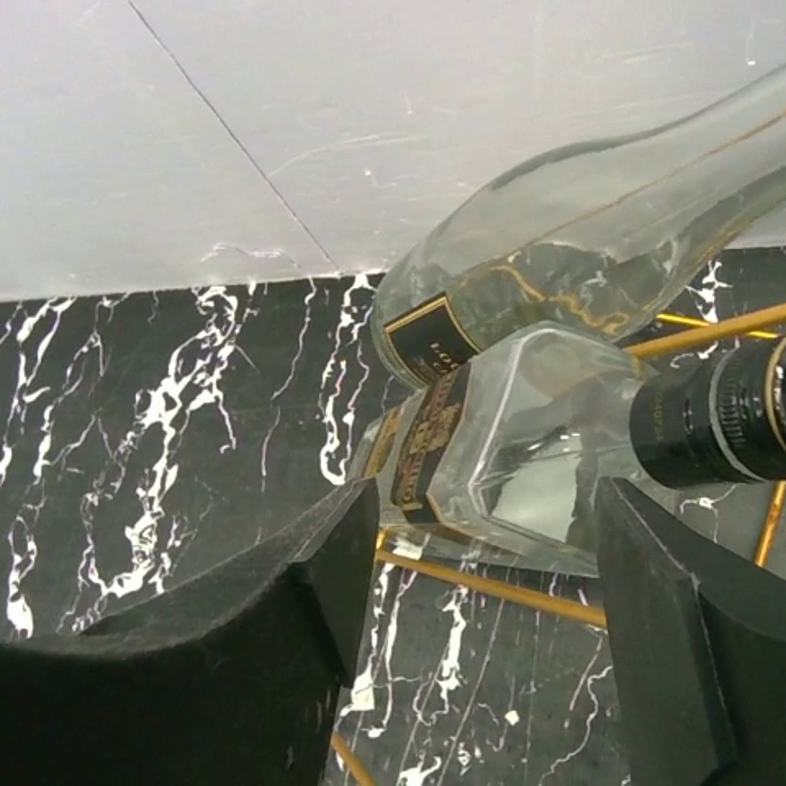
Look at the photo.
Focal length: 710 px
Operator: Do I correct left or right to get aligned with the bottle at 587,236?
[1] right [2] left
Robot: 1
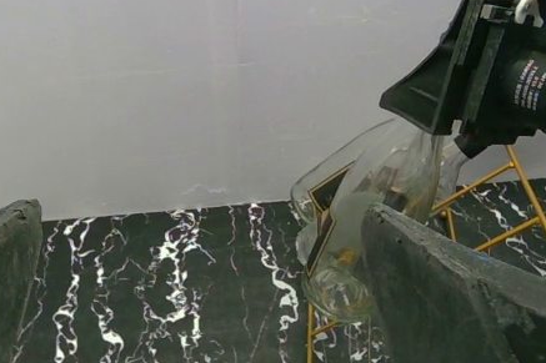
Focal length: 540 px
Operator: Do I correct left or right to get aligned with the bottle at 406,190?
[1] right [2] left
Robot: 1
